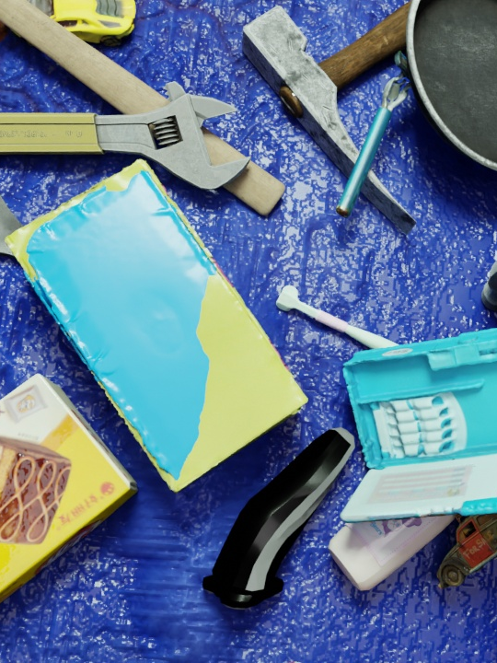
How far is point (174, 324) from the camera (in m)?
0.589
